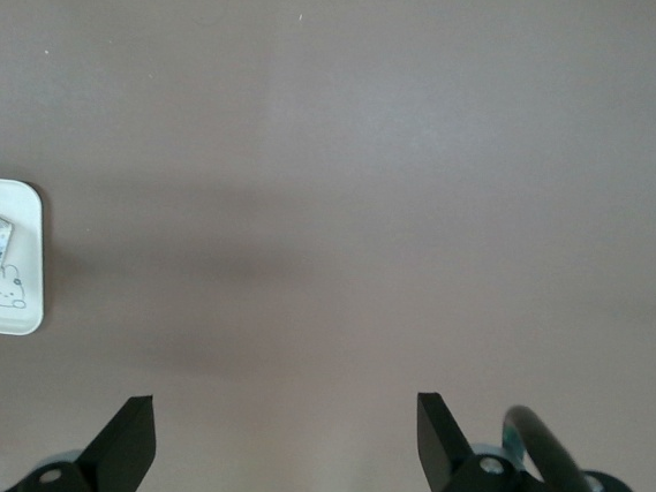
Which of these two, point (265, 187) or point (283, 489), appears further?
point (283, 489)

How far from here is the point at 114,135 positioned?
0.573 metres

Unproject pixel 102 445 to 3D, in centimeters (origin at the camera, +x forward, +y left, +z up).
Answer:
(11.6, 6.0, -5.3)

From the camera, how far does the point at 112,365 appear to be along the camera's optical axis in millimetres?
644

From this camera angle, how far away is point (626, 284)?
0.629m

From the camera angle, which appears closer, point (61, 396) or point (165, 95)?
point (165, 95)

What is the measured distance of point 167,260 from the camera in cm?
61.1

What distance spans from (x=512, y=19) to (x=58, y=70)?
1.896ft

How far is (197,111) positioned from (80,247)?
0.822ft

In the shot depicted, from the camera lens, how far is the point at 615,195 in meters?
0.601

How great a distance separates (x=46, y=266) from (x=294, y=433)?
1.416 feet

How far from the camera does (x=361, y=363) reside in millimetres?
648

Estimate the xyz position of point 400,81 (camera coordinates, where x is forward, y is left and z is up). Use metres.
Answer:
(0.566, -0.092, 0.210)

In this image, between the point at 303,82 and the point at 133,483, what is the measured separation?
516 millimetres

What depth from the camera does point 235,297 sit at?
0.624m

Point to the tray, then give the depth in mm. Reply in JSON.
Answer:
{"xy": [13, 318], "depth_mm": 620}

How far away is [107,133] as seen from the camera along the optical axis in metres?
0.572
